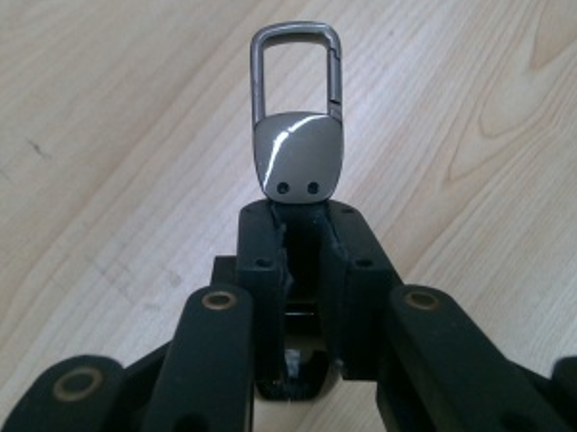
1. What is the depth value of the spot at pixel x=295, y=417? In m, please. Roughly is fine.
0.18 m.
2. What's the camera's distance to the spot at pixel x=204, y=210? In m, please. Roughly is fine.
0.20 m.
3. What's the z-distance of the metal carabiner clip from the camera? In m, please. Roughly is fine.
0.11 m.
